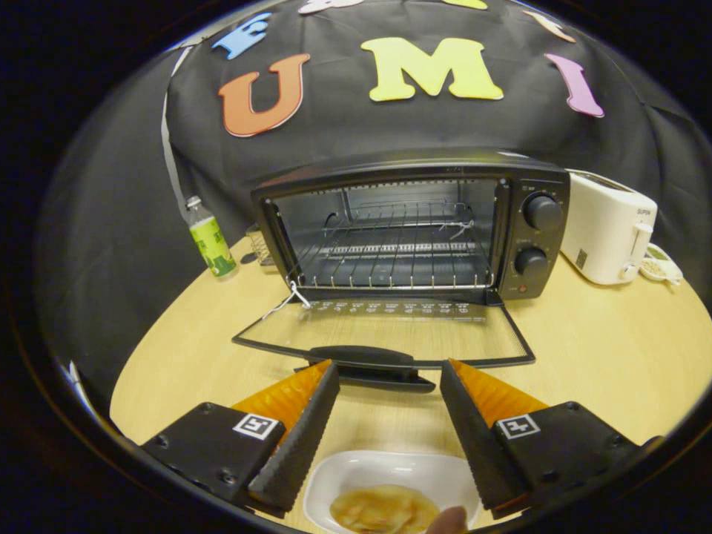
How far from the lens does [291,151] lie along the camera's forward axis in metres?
0.559

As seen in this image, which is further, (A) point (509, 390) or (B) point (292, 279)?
(B) point (292, 279)

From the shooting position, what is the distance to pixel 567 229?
0.285 m

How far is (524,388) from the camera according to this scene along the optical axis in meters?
0.158

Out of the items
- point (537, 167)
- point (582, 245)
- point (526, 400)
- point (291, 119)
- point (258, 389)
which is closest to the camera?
point (526, 400)

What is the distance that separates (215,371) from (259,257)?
0.840ft

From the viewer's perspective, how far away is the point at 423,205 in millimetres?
420

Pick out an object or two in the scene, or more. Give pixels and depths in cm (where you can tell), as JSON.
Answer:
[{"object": "black toaster oven", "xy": [415, 222], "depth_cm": 43.0}, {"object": "white toaster", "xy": [604, 229]}, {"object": "small glass", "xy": [258, 247]}, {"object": "small white dish", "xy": [660, 267]}, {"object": "green label", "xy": [210, 241], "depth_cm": 42.1}]

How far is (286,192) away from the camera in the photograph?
0.768 feet

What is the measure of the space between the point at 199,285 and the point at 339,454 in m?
0.520

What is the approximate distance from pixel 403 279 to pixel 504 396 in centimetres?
21.6

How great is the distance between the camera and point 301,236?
311 millimetres

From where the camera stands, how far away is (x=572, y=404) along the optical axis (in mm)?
51

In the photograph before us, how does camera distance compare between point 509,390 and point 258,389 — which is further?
point 258,389

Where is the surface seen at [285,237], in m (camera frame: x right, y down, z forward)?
(-0.083, -0.040, 0.278)

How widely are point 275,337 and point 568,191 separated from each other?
38.4 cm

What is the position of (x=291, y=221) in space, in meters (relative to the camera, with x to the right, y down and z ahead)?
(-0.080, -0.064, 0.289)

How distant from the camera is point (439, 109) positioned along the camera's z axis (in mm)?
441
